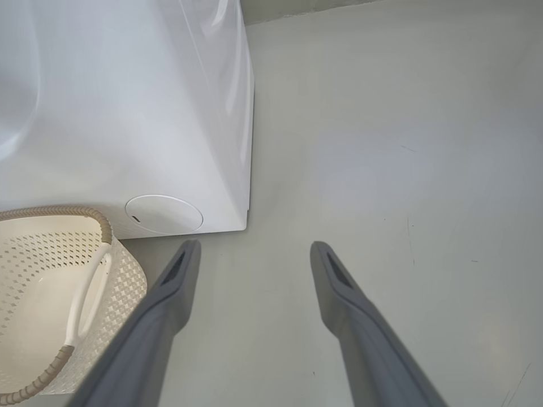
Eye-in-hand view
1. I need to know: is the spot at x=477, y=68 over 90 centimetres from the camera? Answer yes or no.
no
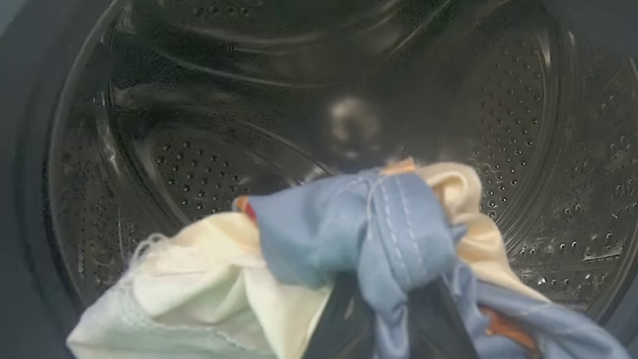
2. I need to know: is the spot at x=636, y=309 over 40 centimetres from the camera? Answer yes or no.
no
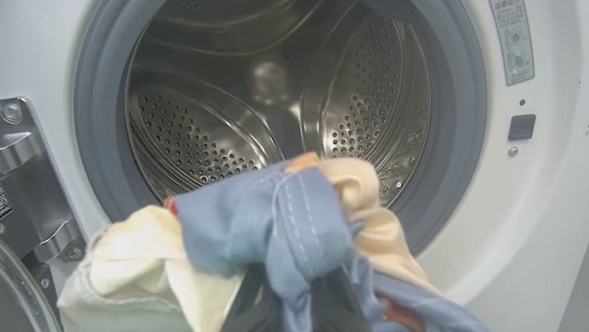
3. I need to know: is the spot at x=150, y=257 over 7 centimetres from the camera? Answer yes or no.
yes
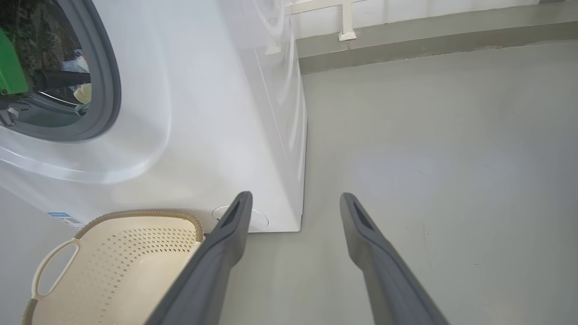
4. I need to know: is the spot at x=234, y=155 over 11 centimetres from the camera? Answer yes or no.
yes
